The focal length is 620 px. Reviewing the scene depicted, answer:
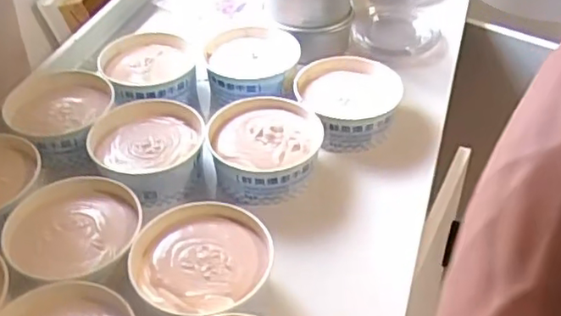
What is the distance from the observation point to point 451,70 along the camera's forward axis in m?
1.093

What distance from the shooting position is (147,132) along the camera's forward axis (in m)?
0.866

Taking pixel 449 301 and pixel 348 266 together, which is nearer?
pixel 449 301

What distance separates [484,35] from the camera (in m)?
1.253

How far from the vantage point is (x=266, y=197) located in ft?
2.707

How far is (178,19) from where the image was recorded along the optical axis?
1273 millimetres

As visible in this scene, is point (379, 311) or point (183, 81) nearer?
point (379, 311)

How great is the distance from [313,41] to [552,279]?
2.708ft

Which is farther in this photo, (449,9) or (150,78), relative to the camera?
(449,9)

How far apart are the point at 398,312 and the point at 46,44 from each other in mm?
873

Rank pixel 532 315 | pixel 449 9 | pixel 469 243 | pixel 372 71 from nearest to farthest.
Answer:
1. pixel 532 315
2. pixel 469 243
3. pixel 372 71
4. pixel 449 9

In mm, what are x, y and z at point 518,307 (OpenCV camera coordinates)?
(108, 67, 285)

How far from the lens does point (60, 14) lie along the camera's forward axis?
1200 mm

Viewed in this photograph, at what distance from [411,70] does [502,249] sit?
2.523 feet

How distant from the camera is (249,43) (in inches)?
41.18

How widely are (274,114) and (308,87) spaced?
0.092 m

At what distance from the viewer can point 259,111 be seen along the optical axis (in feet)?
2.895

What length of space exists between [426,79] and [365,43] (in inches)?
6.08

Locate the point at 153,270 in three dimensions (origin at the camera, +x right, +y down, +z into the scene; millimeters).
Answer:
(-141, 125, 683)

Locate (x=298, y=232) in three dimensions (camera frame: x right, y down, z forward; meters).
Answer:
(0.025, 0.101, 0.842)

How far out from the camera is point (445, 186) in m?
0.994

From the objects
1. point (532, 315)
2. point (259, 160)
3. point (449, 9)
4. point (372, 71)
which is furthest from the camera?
point (449, 9)

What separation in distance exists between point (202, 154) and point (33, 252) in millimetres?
249
